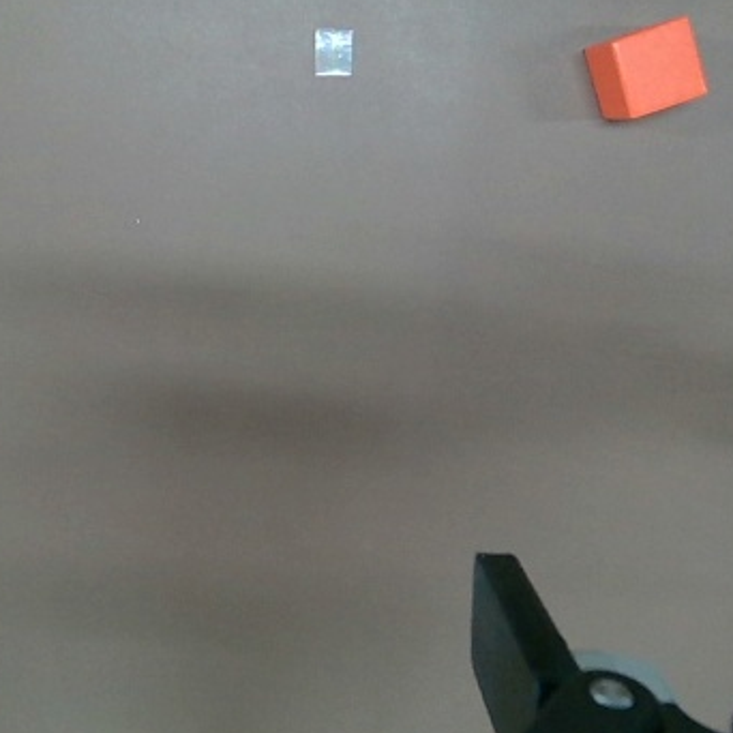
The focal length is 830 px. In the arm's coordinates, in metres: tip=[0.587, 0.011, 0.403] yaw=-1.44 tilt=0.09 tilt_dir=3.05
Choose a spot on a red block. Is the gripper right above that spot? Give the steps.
Red block: pixel (646, 71)
Going straight down, the gripper lands at: (280, 243)
Gap right in the image ≈ 0.226 m
Gap up in the image ≈ 0.108 m
Image right, in the arm's axes = (cos(yaw), sin(yaw)) = (cos(-1.44), sin(-1.44)) = (0.130, -0.991)
Image up, in the arm's axes = (-sin(yaw), cos(yaw)) = (0.991, 0.130)
Move = gap right × image right + gap up × image up = 0.226 × (0.130, -0.991) + 0.108 × (0.991, 0.130) = (0.136, -0.210) m
New position = tip + move = (0.587, 0.011) + (0.136, -0.210) = (0.723, -0.199) m
Distance to move = √(0.136² + (-0.210)²) = 0.250 m
Lined up (within 0.02 m)? 0.250 ≥ 0.02, so no
